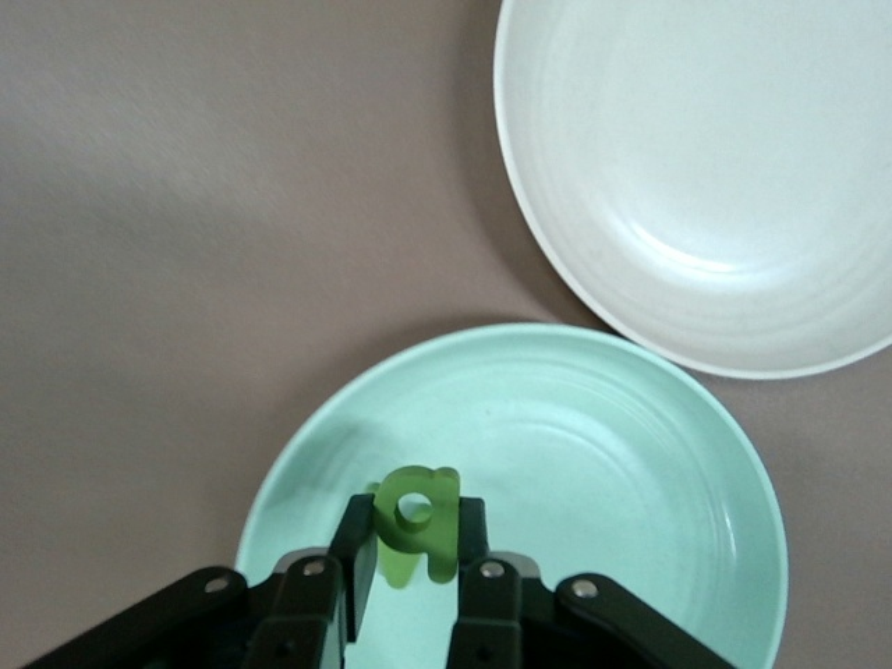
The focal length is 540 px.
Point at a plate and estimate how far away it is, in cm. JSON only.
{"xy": [608, 467], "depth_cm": 21.0}
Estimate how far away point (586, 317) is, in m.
0.21
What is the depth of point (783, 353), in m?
0.20
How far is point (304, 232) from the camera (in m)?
0.20
